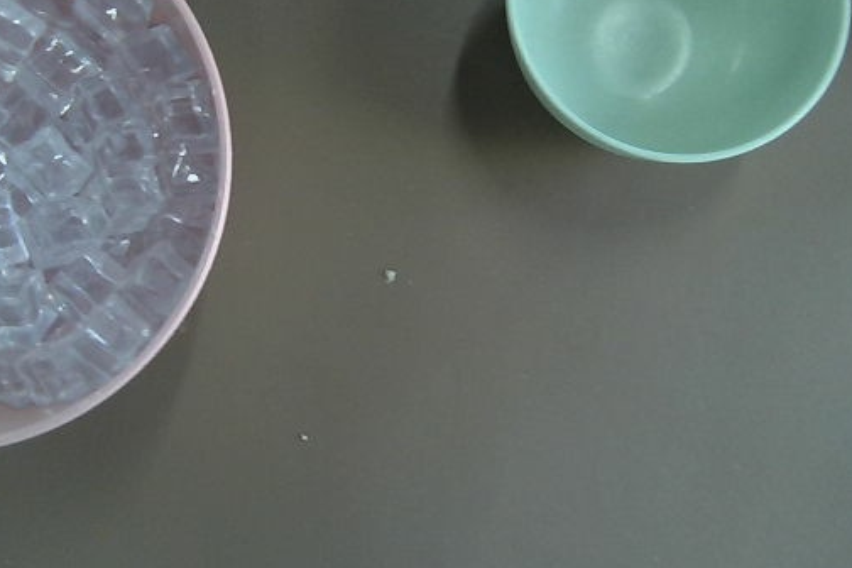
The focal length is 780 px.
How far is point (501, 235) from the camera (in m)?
0.357
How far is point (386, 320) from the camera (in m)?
0.355
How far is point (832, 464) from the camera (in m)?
0.345
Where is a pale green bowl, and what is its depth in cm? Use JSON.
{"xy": [678, 2], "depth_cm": 35.5}
